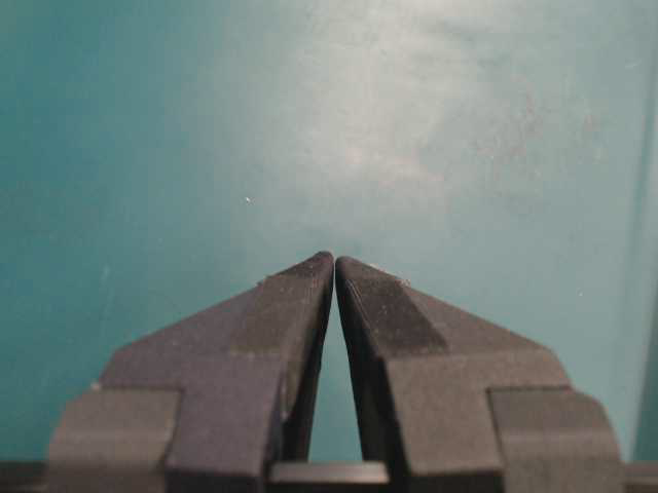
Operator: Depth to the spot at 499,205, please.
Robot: About 23.7 cm
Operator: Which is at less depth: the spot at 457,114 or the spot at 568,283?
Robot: The spot at 568,283
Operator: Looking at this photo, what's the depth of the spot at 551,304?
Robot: About 21.5 cm
